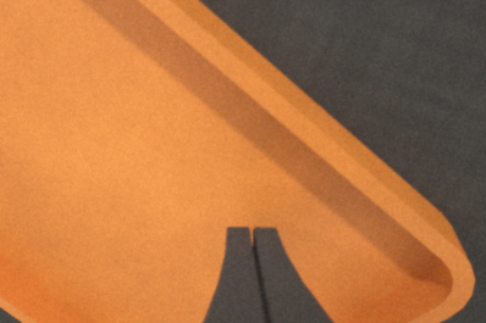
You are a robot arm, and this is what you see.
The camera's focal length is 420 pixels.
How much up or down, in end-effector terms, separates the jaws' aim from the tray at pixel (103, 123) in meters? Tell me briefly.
Around 0.033 metres up, I think.
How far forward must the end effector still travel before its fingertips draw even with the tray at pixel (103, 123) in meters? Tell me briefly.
0.009 metres more.
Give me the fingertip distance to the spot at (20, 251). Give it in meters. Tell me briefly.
roughly 0.086 metres
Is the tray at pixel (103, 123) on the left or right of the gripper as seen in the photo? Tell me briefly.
The tray at pixel (103, 123)? left.
